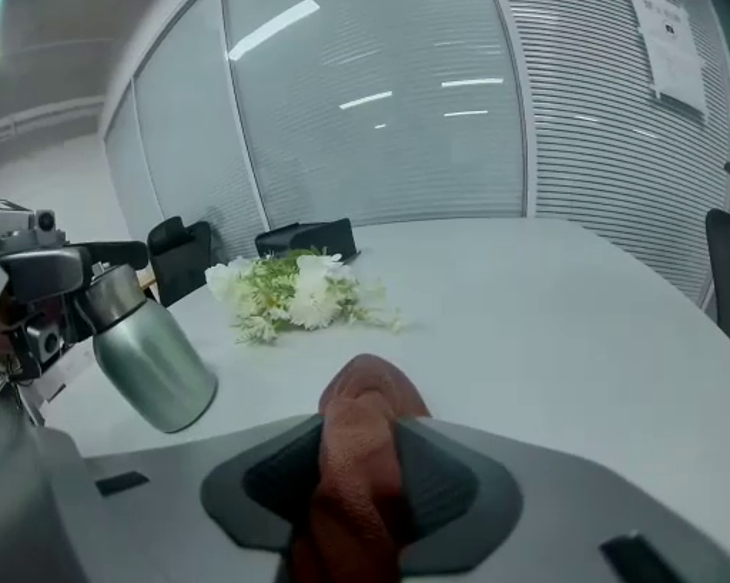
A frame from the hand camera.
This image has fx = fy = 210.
(1) Who's farther from the camera here, the surface at [245, 270] or the surface at [471, 404]?
Solution: The surface at [245, 270]
(2) Depth-wise, the surface at [281, 119] or the surface at [327, 483]: which comes first?
Solution: The surface at [327, 483]
(3) how about the surface at [442, 123], is it farther than 270 millimeters from the camera
Solution: Yes
(4) Determine whether the surface at [367, 481] is positioned at a distance of less than 50 millimeters from the camera.
Solution: No
(5) Looking at this photo, what's the depth of the surface at [402, 193]? Report lengths in millimeters.
Solution: 746 millimeters
(6) Tell me how far it is between the surface at [245, 270] and the surface at [402, 193]. Report lengths in millimeters.
Solution: 678 millimeters
(7) Judging from the image, how far is the surface at [367, 481] from the surface at [327, 483]? Report lengths in millimeters.
Solution: 17 millimeters
